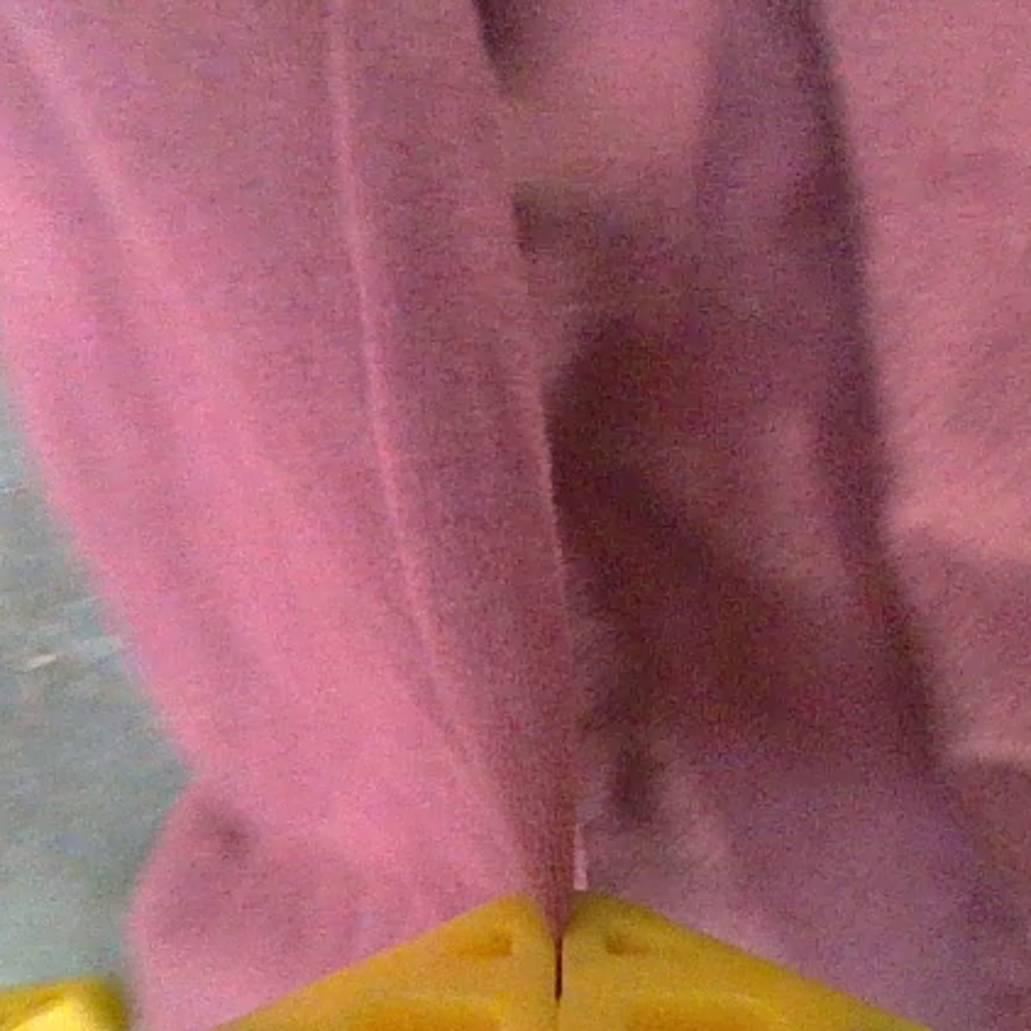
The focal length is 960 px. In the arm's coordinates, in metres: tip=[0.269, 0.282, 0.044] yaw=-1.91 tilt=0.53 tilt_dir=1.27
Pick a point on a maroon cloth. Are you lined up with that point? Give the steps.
Maroon cloth: pixel (729, 453)
Going straight down, the gripper lands at: (681, 781)
Offset right in the picture: about 0.001 m
Offset up in the picture: about 0.042 m
Picture right, in the arm's axes = (cos(yaw), sin(yaw)) = (cos(-1.91), sin(-1.91)) = (-0.333, -0.943)
Picture up, in the arm's axes = (-sin(yaw), cos(yaw)) = (0.943, -0.333)
Move = offset right * picture right + offset up * picture up = 0.001 * (-0.333, -0.943) + 0.042 * (0.943, -0.333) = (0.039, -0.015) m
Target = tip + move = (0.269, 0.282) + (0.039, -0.015) = (0.308, 0.267) m
Length of the move = sqrt(0.039^2 + (-0.015)^2) = 0.042 m
Lined up (within 0.02 m)? 0.042 >= 0.02, so no
